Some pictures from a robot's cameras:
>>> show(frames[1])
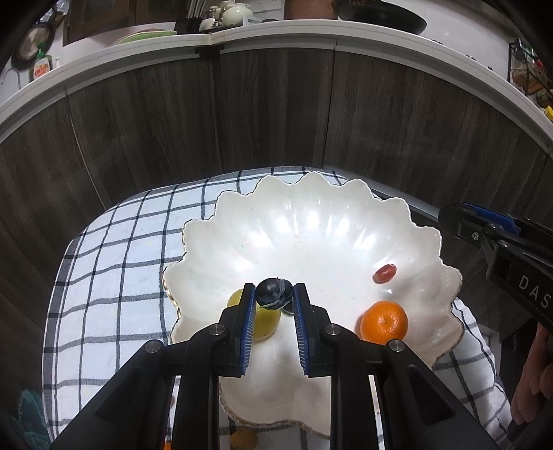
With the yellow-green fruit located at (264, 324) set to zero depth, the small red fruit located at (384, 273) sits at 53 millimetres.
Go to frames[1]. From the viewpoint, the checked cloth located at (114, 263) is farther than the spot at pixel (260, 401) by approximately 115 millimetres.
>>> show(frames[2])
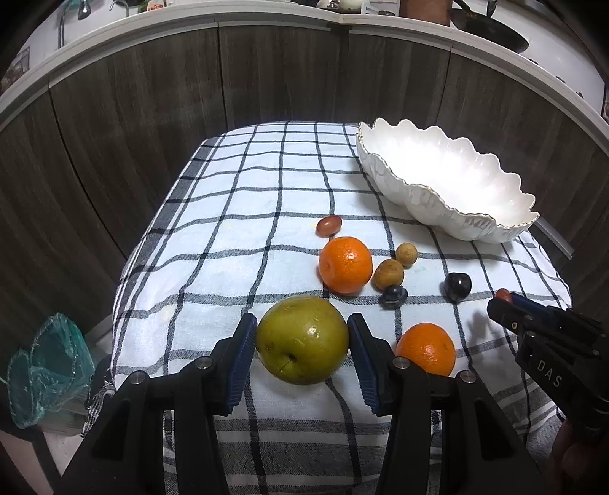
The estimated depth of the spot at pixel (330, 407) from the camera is 127 millimetres.
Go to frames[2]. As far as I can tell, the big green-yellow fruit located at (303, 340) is 96 millimetres from the camera.
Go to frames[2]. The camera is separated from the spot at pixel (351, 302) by 182 millimetres.
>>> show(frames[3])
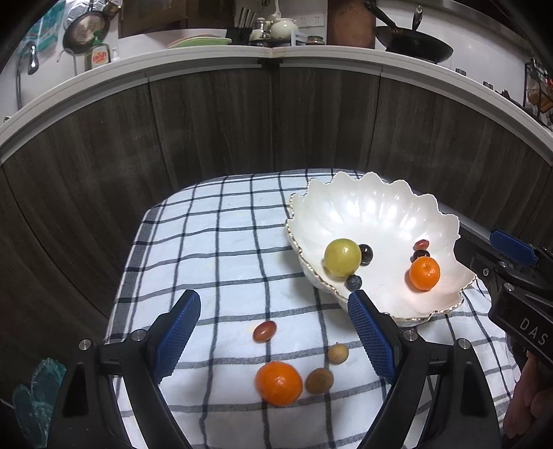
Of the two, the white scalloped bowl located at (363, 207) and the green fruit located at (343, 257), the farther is the white scalloped bowl.
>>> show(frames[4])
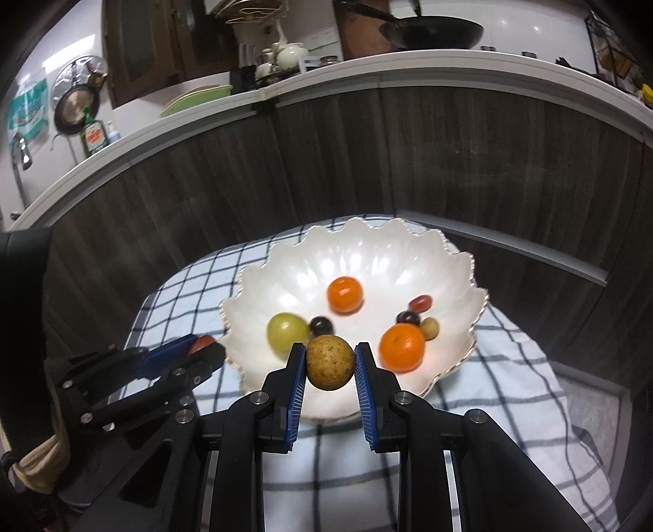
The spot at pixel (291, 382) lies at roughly 87 millimetres from the camera.
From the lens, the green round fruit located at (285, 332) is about 250 millimetres away.
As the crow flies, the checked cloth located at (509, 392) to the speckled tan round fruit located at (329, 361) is 201 millimetres.
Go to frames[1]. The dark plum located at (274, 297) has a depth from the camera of 112 millimetres.
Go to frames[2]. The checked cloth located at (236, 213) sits 249 millimetres from the camera.
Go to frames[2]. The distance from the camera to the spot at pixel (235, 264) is 204 millimetres.
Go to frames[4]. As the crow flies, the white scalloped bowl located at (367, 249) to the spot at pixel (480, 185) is 311 millimetres.
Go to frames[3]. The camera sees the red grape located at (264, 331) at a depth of 207 millimetres.
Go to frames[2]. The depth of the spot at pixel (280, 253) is 213 millimetres.
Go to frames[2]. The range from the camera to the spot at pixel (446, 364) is 116 millimetres.
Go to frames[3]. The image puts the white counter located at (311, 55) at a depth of 459 millimetres.
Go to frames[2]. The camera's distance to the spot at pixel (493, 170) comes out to 277 millimetres.
